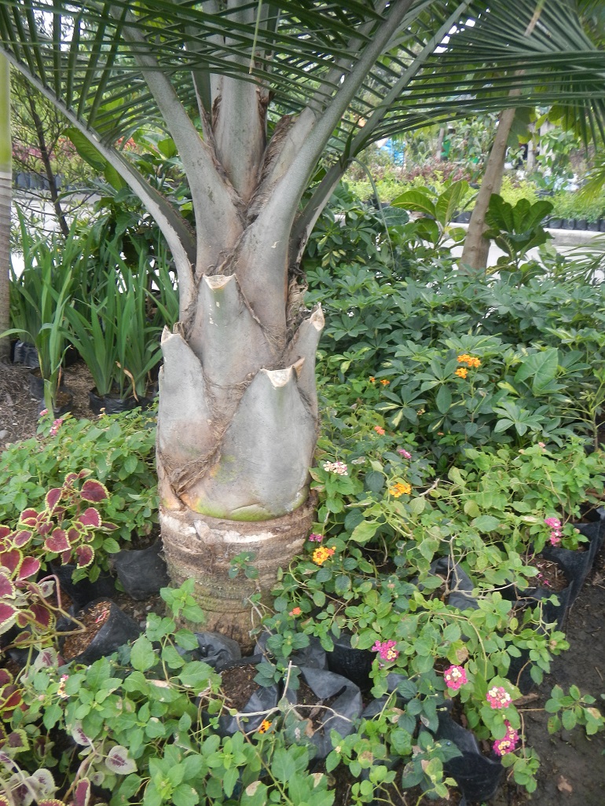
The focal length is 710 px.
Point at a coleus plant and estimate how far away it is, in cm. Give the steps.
Location: (64, 522)
Edge pixels: (23, 558), (107, 489)
Span in pixels = sqrt((107 - 23)^2 + (558 - 489)^2) = 109 px
Actual span: about 22.3 cm
Distance = focal length * actual span / span in pixels = 710 * 22.3 / 109 = 145.3 cm
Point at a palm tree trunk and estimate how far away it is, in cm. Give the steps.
Location: (484, 196)
Edge pixels: (471, 269), (508, 109)
Span in pixels = sqrt((508 - 471)^2 + (269 - 109)^2) = 164 px
Actual span: about 80.0 cm
Distance = focal length * actual span / span in pixels = 710 * 80.0 / 164 = 346.3 cm
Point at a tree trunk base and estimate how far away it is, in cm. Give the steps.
Location: (218, 555)
Edge pixels: (171, 580), (308, 534)
Span in pixels = sqrt((308 - 171)^2 + (580 - 534)^2) = 145 px
Actual span: about 28.7 cm
Distance = focal length * actual span / span in pixels = 710 * 28.7 / 145 = 140.5 cm
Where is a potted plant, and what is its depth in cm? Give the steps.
Location: (117, 342)
Edge pixels: (117, 410), (122, 265)
Span in pixels = sqrt((122 - 117)^2 + (410 - 265)^2) = 145 px
Actual span: about 48.9 cm
Distance = focal length * actual span / span in pixels = 710 * 48.9 / 145 = 239.4 cm
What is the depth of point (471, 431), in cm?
176.9
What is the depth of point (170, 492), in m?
1.405
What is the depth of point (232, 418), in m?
1.323
